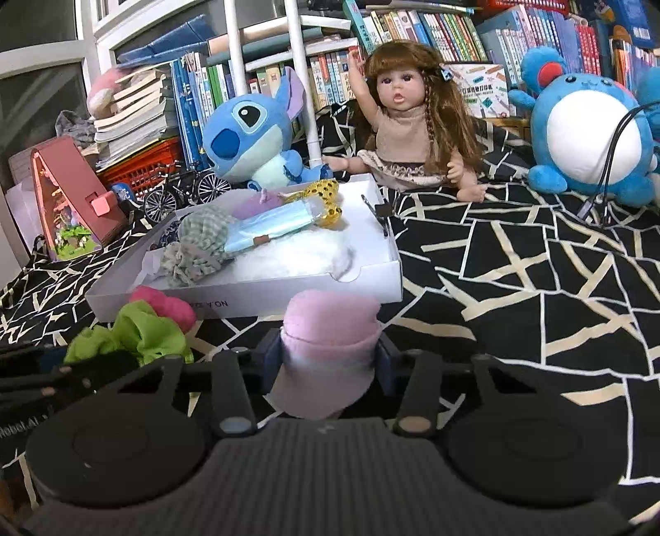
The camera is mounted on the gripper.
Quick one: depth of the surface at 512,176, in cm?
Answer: Approx. 38.2 cm
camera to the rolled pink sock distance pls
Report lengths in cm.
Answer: Approx. 11.9 cm
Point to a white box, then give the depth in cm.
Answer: 248,299, 22.1 cm
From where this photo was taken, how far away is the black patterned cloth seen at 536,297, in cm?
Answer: Approx. 18.8 cm
